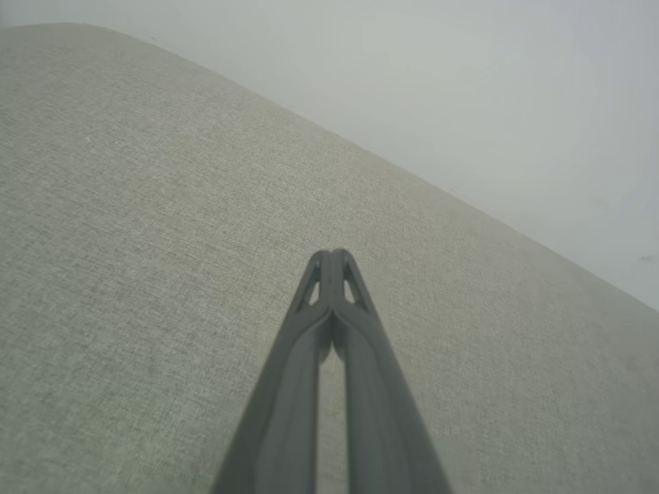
> I'm trying to figure out if point column 250, row 473 or point column 457, row 105 is closer to the camera. Which?
I'd say point column 250, row 473.
> How far from point column 596, row 149 is point column 561, row 66? Roughly is fine.
18 centimeters
> What's the distance to point column 242, row 272 from the camera position? Roughly is fine.
I'd estimate 22 centimeters.
> Depth check: which is nearer the camera, point column 531, row 127 or point column 47, row 164?
point column 47, row 164
> How far is point column 596, row 149 from where the picture was taken? Roughly is fine.
Approximately 59 centimeters.
> Give me the direct distance from point column 47, row 164 to point column 242, row 272. Roughly is fine.
Just about 14 centimeters.
> How far into the scene is point column 561, row 66, counting from the camera? Roughly is fine.
I'd estimate 52 centimeters.
